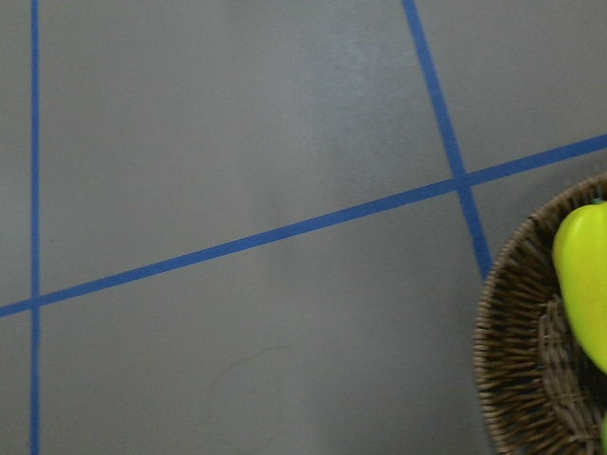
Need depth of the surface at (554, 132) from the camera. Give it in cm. About 32.4 cm.
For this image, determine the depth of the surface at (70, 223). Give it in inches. About 17.1 in.
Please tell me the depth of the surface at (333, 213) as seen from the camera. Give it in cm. About 35.9 cm.
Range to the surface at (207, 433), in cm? About 34.9 cm.
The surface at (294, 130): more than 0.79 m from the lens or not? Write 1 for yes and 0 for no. 0
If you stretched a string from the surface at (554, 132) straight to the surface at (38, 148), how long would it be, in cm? About 49.3 cm.
